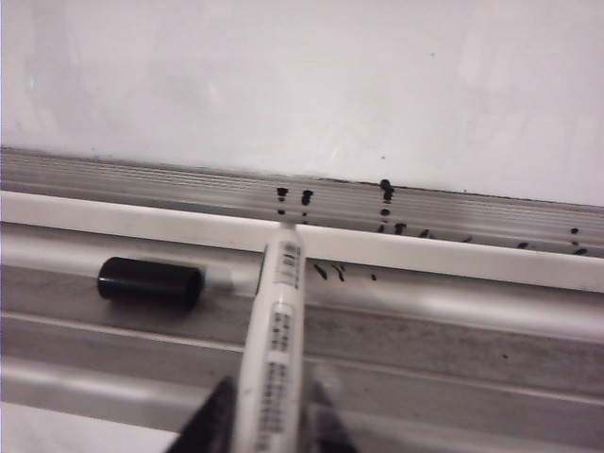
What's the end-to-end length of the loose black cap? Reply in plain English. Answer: About 1.4 inches, I think.
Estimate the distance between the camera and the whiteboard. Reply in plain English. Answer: It's 5.2 inches away.
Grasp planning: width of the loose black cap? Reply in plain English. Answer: 0.6 inches, roughly.
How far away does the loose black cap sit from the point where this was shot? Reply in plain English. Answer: 5.7 inches.
